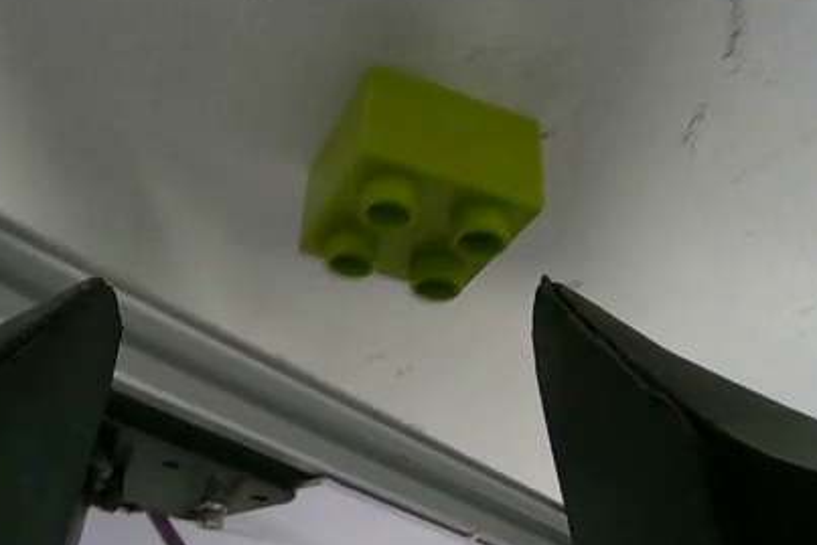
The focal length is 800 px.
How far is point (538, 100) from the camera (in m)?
0.134
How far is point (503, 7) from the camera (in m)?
0.119
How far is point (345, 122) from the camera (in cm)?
13.7
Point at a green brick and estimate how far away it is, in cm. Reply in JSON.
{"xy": [426, 175], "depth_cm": 12.2}
